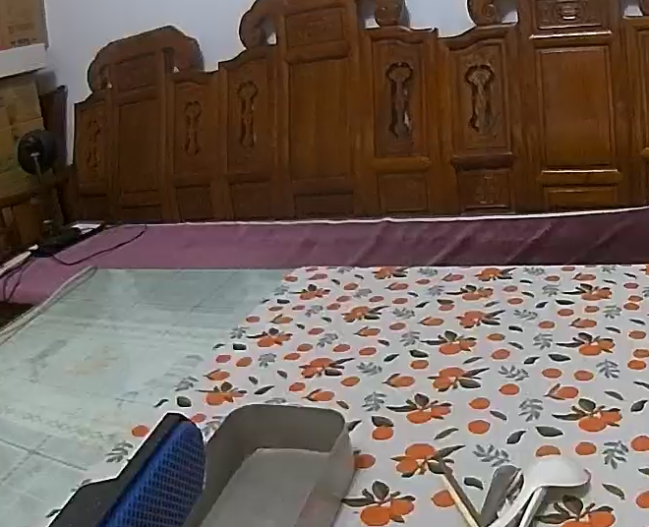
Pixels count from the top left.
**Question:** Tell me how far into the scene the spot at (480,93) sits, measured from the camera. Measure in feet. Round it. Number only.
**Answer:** 5

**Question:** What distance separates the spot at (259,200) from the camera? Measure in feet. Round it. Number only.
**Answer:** 6

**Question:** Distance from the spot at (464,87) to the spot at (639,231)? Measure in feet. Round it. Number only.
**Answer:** 2

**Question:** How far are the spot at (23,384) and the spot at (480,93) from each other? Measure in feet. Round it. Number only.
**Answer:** 4

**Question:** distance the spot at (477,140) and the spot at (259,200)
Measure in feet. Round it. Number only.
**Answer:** 2

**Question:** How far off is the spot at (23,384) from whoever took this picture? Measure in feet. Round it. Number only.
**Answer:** 3

